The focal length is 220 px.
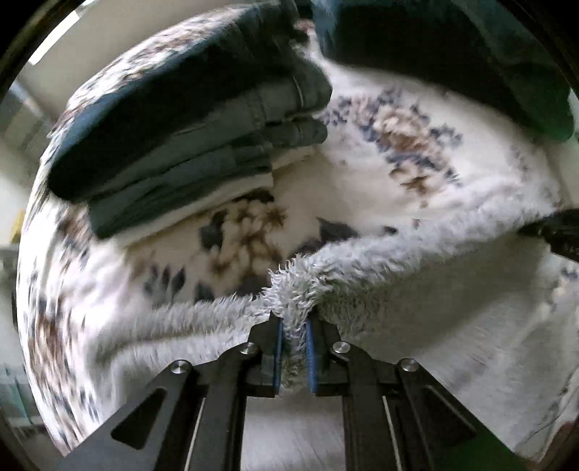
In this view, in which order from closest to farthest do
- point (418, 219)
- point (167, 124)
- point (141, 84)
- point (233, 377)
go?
point (233, 377)
point (141, 84)
point (167, 124)
point (418, 219)

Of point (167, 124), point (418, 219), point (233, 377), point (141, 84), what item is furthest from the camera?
point (418, 219)

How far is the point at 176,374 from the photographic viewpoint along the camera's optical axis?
61 millimetres

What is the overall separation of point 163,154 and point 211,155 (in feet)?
0.15

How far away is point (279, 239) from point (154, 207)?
14.1cm

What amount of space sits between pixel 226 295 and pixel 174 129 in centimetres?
16.2

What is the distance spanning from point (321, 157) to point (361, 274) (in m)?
0.18

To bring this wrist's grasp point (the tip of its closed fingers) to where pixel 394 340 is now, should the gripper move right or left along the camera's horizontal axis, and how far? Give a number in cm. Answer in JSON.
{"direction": "right", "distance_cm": 9.0}

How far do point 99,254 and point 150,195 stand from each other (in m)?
0.17

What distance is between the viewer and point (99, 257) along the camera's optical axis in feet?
0.79

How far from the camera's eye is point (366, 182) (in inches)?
9.37

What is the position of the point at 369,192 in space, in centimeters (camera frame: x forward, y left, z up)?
(23.3, -8.9, 5.9)

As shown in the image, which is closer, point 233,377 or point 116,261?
point 233,377

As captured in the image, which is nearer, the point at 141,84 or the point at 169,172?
the point at 141,84

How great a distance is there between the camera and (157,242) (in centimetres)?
23.8

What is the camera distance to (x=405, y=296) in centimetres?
15.0

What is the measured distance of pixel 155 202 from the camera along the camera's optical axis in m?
0.20

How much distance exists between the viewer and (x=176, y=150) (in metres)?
0.17

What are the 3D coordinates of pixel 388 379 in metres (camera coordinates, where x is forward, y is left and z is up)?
(0.061, -0.034, -0.046)

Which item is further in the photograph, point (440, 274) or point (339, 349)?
point (440, 274)

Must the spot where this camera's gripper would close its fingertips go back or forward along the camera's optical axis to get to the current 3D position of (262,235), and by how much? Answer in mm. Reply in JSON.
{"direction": "forward", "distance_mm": 97}

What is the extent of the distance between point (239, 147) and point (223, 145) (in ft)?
0.05

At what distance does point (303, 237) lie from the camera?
0.22 meters

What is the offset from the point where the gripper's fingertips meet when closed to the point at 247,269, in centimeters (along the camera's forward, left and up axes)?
(8.7, 4.3, 1.2)

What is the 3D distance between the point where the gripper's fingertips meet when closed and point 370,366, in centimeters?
7.2

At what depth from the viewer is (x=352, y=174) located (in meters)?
0.24

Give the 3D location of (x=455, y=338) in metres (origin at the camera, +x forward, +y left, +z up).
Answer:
(0.157, -0.159, -0.089)
